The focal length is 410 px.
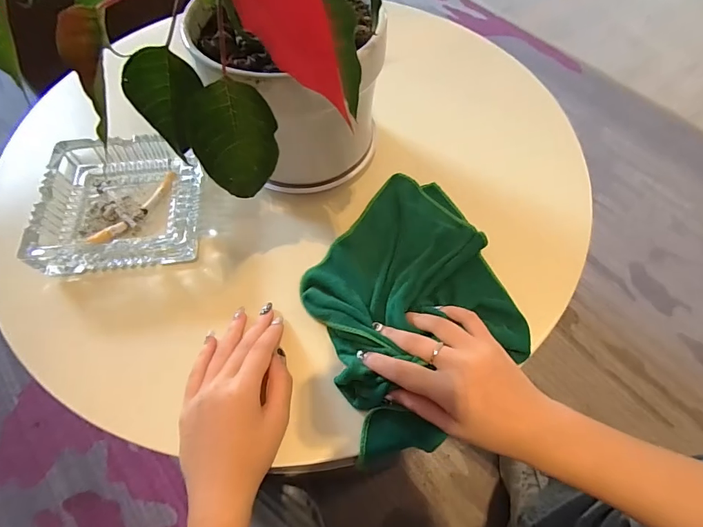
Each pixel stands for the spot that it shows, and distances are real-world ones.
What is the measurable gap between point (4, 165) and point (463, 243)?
526mm

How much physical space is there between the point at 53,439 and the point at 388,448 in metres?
0.72

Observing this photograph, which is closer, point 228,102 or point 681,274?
point 228,102

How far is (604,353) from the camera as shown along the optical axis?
80.7cm

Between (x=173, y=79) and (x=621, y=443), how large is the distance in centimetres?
40.4

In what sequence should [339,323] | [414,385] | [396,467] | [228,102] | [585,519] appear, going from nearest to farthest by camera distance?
[228,102], [414,385], [339,323], [585,519], [396,467]

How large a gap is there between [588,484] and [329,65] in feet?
1.03

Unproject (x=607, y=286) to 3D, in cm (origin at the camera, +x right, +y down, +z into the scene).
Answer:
(56.1, 5.1, 87.2)

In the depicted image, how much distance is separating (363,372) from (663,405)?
74.4 cm

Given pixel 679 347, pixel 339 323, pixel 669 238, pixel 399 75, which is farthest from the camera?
pixel 669 238

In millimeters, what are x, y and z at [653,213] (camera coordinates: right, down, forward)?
(758, -125, 993)

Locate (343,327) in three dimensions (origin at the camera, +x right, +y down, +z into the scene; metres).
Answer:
(-0.007, 0.056, 0.355)

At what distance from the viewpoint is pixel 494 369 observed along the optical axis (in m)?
0.30

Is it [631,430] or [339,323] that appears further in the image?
[631,430]

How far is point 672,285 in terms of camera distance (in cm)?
89.0

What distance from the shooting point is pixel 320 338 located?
37.3 cm

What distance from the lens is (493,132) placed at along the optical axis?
523 millimetres

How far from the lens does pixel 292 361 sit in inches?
14.41

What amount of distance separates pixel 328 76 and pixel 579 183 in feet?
1.23

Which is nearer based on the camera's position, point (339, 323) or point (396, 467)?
point (339, 323)

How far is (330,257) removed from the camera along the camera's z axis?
1.340 ft

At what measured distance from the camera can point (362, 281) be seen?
0.39m

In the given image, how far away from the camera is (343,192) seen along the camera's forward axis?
459mm
